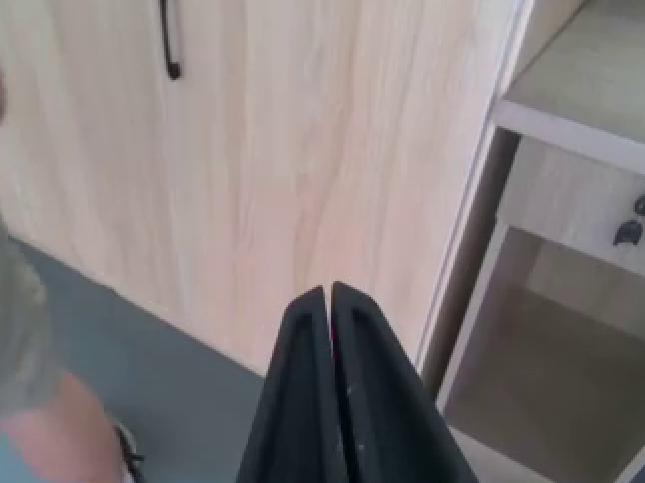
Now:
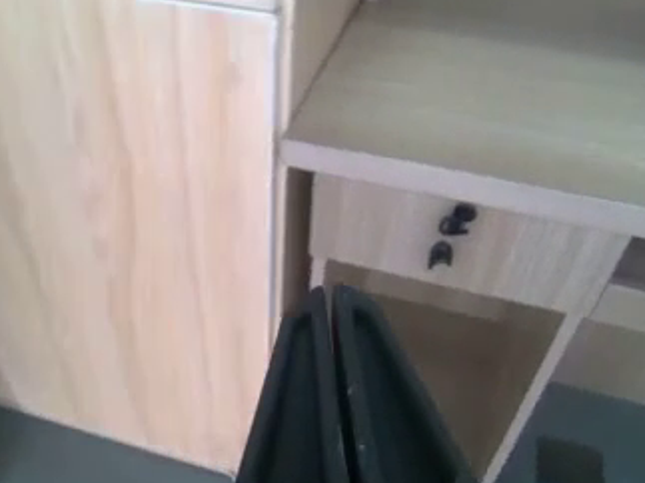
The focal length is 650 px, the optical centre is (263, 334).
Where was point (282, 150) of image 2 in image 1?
[497, 110]
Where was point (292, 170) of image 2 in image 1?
[501, 130]
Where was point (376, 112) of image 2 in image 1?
[594, 90]
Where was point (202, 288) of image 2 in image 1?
[385, 233]
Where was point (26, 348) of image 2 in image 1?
[207, 268]
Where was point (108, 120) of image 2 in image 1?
[344, 62]
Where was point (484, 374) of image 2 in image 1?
[633, 390]
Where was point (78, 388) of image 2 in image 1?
[242, 314]
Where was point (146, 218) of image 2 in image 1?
[352, 158]
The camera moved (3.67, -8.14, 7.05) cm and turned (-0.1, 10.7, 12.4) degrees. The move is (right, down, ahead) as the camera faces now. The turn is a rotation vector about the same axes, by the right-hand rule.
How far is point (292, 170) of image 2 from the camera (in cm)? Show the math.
In image 1: (501, 130)
Lens distortion: small
Without the rotation = (501, 130) rotated by (0.1, -10.7, -12.4) degrees = (325, 106)
Shift in y = 106 - 170 = -64 px
Pixels from centre = 106 - 334 = -228 px
Depth = (focal length × move down - pixels from centre × move ahead) / shift = (650 × (-8.14) - (-228) × 7.05) / (-64) = (-5291 - (-1607.4)) / (-64) = -3683.6 / (-64) = 57.6 cm
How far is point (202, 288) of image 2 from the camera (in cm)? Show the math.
In image 1: (385, 233)
Lens distortion: small
Without the rotation = (385, 233) rotated by (0.1, -10.7, -12.4) degrees = (239, 223)
Shift in y = 223 - 288 = -65 px
Pixels from centre = 223 - 334 = -111 px
Depth = (focal length × move down - pixels from centre × move ahead) / shift = (650 × (-8.14) - (-111) × 7.05) / (-65) = (-5291 - (-782.55)) / (-65) = -4508.45 / (-65) = 69.4 cm
